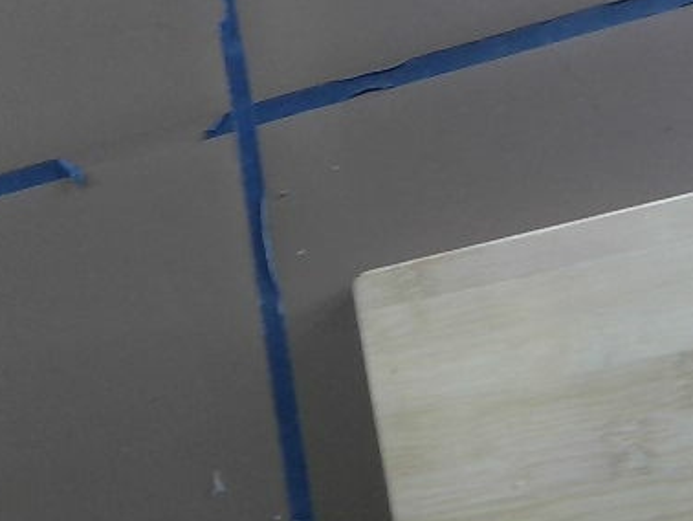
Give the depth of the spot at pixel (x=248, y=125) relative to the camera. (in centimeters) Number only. 37.3
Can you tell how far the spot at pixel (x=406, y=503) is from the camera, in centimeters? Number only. 32.5
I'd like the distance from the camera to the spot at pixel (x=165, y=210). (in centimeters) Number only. 38.3
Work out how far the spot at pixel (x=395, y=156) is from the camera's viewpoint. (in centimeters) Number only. 35.0
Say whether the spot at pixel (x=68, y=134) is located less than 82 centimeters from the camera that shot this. yes
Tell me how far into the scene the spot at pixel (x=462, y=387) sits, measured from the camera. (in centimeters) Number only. 32.0
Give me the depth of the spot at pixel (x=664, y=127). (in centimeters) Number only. 31.5
